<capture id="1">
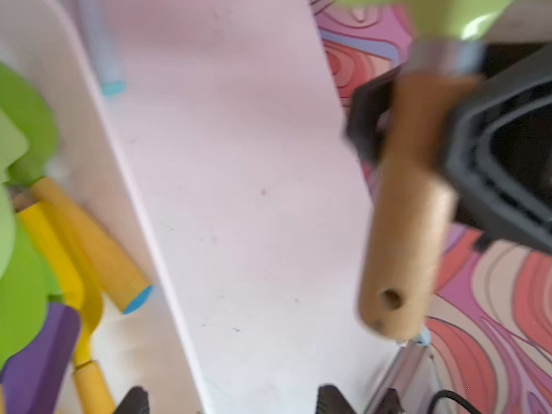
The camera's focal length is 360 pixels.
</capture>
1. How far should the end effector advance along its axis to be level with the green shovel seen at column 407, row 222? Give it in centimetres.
3.7 cm
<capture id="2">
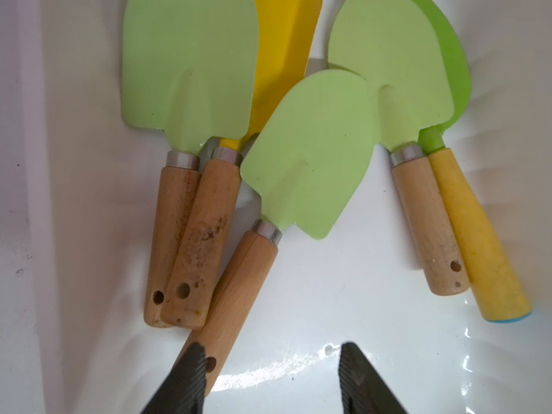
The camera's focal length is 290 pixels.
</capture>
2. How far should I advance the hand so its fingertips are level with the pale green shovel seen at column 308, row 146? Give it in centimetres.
10.8 cm
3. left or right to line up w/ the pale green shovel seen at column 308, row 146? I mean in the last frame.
right
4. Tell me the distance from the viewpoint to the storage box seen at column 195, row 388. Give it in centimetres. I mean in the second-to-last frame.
24.0 cm
